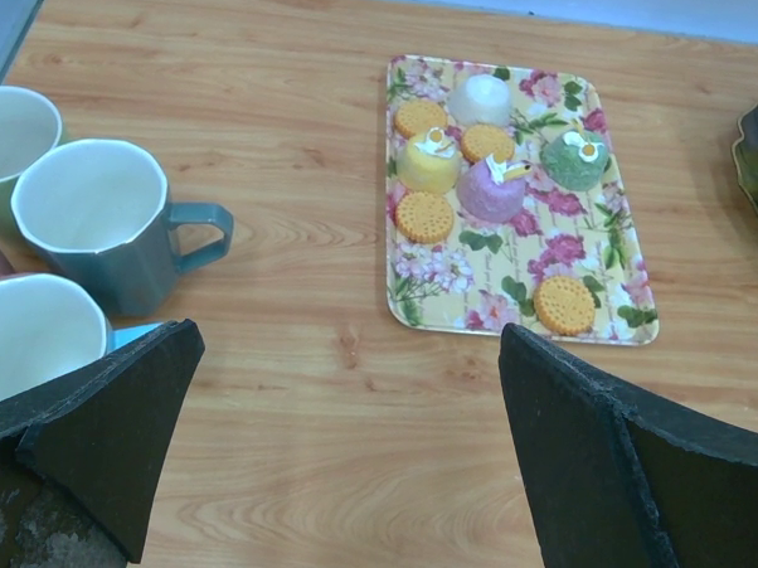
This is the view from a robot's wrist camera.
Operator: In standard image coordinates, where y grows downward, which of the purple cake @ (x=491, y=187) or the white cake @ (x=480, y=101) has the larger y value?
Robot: the purple cake
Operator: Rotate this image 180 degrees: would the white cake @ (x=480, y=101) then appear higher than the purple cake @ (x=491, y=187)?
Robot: no
